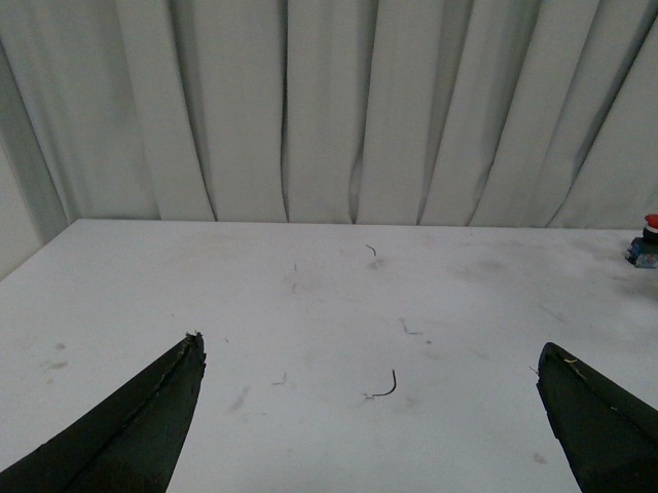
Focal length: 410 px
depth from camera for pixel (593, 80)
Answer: I'd say 56 cm.
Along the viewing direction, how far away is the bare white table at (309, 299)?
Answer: Looks like 53 cm.
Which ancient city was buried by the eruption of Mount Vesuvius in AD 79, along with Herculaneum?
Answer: Pompeii
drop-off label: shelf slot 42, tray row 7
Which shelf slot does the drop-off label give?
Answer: Slot 42
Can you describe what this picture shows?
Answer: A scuffed, mostly empty white table stands in front of pale grey curtains, with two dark gripper fingers at the lower corners and a small object with a red top at the right edge.
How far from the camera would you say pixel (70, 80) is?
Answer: Around 56 cm.
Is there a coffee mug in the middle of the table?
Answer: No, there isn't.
